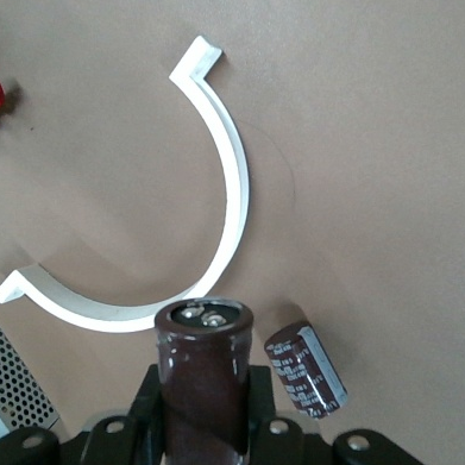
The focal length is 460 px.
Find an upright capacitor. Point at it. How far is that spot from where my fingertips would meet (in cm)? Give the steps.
Where the fingertips would meet: pixel (207, 407), depth: about 16.4 cm
Upright capacitor: pixel (201, 358), depth: about 12.8 cm
Forward = object depth - fingertip depth = 12.8 - 16.4 = -3.6 cm
Right of the fingertips: about 0.1 cm
Down from the fingertips: about -2.7 cm
Distance = sqrt(forward^2 + right^2 + down^2) = sqrt((-3.6)^2 + 0.1^2 + (-2.7)^2) = 4.5 cm
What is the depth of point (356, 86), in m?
0.235
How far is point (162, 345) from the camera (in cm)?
13.4
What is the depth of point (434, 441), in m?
0.269
